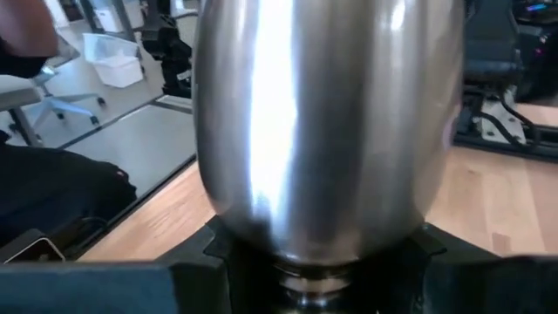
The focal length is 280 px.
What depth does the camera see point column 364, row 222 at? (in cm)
From the viewpoint of this photo, point column 364, row 222 is 6.1 cm away.
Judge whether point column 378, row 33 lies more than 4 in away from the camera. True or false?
false
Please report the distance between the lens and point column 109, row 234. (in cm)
In this image, the depth of point column 109, row 234 is roughly 33.3 cm.
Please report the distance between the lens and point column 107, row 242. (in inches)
From where the picture was taken, point column 107, row 242 is about 12.8 in away.
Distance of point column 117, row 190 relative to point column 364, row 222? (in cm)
The 3D distance between point column 364, row 222 and point column 117, row 190 comes to 54.9 cm.
